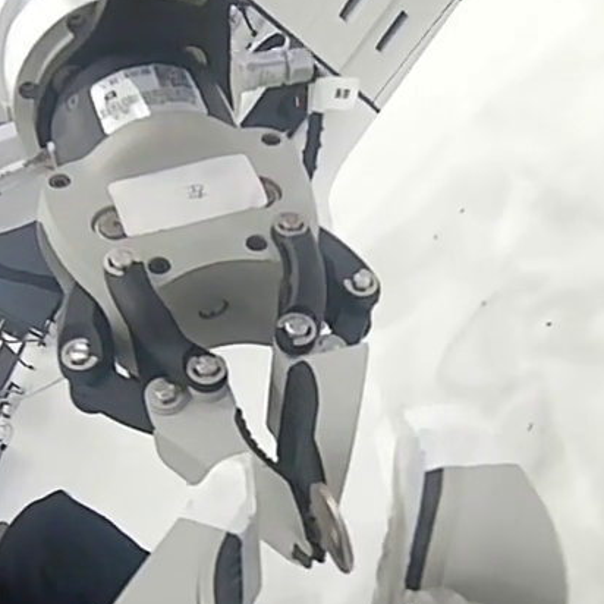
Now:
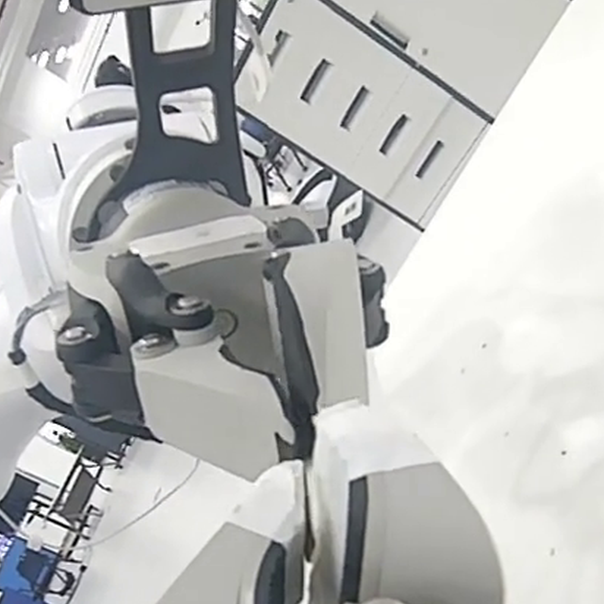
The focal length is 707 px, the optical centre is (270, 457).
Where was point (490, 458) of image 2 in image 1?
[464, 329]
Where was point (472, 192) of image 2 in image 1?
[457, 46]
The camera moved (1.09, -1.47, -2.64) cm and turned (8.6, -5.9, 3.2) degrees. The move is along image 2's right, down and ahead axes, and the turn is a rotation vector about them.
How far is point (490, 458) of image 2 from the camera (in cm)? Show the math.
In image 1: (464, 329)
Lens distortion: small
Without the rotation = (464, 329) rotated by (-8.6, 5.9, -3.2) degrees = (536, 421)
Parallax in x = 536 - 490 = 46 px
Pixels from centre = 536 - 270 = 266 px
Depth = (focal length · move right - pixels from centre · move ahead) / parallax = (707 · 1.09 - 266 · (-2.64)) / 46 = (770.63 - (-702.24)) / 46 = 1472.87 / 46 = 32.0 cm
